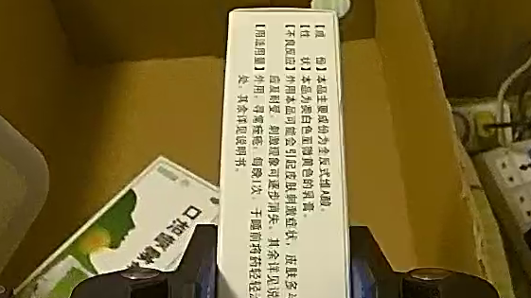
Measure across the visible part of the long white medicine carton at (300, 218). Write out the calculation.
Physical span ~ 2.4 cm
Edge pixels: (219, 220), (349, 217)
Apparent span = sqrt((349 - 219)**2 + (220 - 217)**2) = 130 px
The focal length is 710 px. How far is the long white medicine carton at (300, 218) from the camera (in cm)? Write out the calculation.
Distance from the camera = focal length * physical span / apparent span = 710 * 2.4 / 130 = 13.1 cm
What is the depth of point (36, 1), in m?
0.413
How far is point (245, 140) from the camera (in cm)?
13.7
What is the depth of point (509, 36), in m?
0.937
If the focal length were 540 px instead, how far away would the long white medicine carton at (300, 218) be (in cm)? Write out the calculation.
Distance from the camera = focal length * physical span / apparent span = 540 * 2.4 / 130 = 10.0 cm
